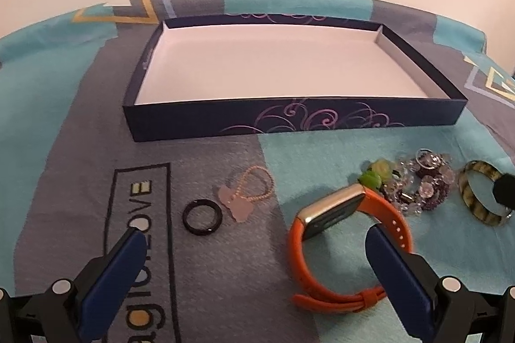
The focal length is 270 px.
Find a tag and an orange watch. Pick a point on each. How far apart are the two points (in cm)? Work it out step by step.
Tag: pixel (241, 209), depth ≈ 15.1 cm
Orange watch: pixel (340, 205), depth ≈ 13.1 cm
Gap in the image plane ≈ 5.1 cm
Depth gap = 15.1 - 13.1 = 2.0 cm
Straight-line distance = √(gap in the image plane² + depth gap²) = √(5.1² + 2.0²) = 5.5 cm
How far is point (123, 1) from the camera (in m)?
0.328
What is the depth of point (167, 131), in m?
0.182
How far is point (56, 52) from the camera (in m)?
0.314
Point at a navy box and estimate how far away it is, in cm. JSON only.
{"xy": [246, 72], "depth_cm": 25.3}
